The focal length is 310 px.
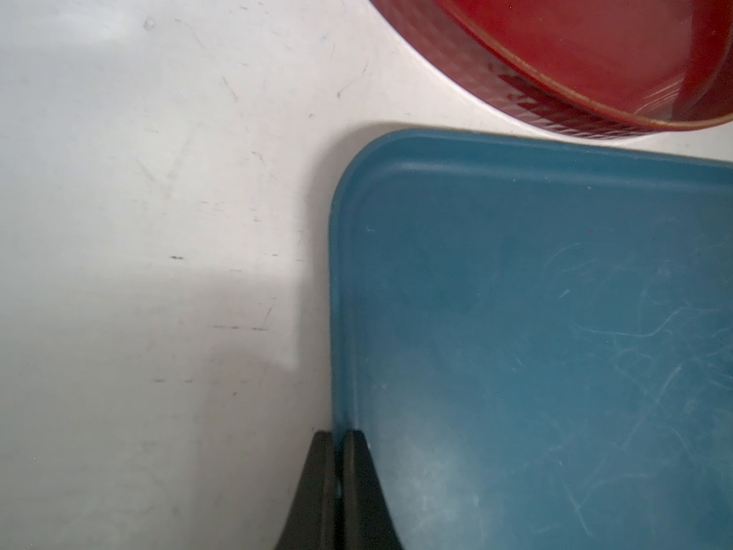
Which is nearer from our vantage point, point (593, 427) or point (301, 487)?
point (301, 487)

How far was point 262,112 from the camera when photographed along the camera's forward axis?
102mm

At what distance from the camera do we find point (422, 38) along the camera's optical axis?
0.12 meters

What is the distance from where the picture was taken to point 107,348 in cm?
8.3

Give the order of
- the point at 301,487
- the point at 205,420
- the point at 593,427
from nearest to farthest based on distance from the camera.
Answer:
the point at 301,487
the point at 205,420
the point at 593,427

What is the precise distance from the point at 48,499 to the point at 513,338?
0.482ft

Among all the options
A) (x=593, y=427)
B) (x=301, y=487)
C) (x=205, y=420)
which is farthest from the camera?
(x=593, y=427)

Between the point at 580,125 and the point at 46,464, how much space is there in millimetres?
207

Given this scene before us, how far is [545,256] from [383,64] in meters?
0.09

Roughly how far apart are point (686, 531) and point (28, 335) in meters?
0.23

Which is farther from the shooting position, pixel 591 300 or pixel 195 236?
pixel 591 300

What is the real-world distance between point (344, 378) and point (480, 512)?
0.207ft

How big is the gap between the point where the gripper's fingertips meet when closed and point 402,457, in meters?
0.02

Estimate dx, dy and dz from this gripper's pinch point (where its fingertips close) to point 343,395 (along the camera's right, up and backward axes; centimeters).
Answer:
(0.0, 1.3, -0.1)

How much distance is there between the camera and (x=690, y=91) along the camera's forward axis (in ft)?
0.55

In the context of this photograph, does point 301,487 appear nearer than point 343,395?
Yes

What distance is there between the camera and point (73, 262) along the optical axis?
0.08 metres

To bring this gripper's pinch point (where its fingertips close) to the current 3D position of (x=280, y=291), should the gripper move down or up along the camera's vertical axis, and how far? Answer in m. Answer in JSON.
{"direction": "up", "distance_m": 0.043}

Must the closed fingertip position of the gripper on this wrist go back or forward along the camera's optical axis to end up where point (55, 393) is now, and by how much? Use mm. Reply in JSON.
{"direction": "back", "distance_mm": 18}

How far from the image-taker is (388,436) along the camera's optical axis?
101 mm

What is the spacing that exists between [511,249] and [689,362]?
9.5 cm

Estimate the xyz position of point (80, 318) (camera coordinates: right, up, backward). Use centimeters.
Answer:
(-8.1, -1.2, -8.1)

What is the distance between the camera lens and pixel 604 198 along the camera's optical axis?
0.461 ft

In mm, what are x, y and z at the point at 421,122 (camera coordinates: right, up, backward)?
(21, 56, -121)

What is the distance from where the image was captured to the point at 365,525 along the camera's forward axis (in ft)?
0.20

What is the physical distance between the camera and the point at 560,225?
5.16 inches

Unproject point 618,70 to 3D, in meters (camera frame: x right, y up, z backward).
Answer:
(0.119, 0.091, -0.154)
